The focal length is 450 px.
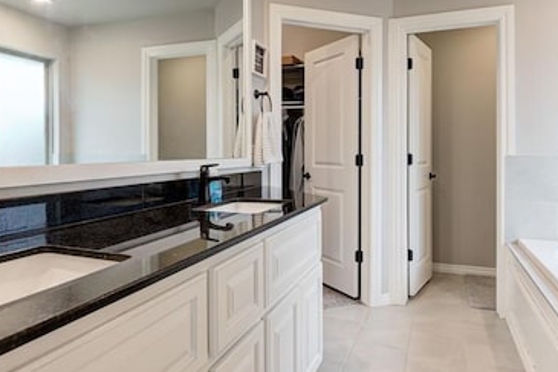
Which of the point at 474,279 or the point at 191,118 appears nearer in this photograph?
the point at 191,118

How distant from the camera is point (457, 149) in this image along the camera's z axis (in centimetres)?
425

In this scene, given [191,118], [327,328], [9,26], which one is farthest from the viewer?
[327,328]

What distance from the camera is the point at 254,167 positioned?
9.03 ft

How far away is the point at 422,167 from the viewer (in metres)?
3.79

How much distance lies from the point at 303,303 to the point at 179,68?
1.20 meters

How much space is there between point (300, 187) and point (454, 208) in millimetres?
1509

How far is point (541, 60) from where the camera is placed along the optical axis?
3034 mm

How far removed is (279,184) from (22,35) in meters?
2.01

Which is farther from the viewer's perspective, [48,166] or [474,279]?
[474,279]

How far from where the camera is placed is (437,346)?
276 centimetres

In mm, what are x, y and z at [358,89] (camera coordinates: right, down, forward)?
(597, -737, 3376)

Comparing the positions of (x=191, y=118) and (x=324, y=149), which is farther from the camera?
(x=324, y=149)

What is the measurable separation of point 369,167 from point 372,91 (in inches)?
22.2

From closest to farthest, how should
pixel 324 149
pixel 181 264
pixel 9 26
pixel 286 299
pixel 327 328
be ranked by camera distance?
pixel 181 264 → pixel 9 26 → pixel 286 299 → pixel 327 328 → pixel 324 149

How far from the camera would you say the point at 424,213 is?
3.87 m

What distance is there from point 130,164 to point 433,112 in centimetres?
333

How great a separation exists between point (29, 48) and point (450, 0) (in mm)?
2883

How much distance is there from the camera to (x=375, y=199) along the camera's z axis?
339 cm

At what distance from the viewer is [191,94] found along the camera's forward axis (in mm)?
2134

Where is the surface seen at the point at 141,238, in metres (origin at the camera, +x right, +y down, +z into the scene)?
(-0.39, 0.14, 1.26)

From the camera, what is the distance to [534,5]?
3010 millimetres

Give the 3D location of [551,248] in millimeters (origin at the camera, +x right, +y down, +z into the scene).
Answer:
(1612, 362, 2761)
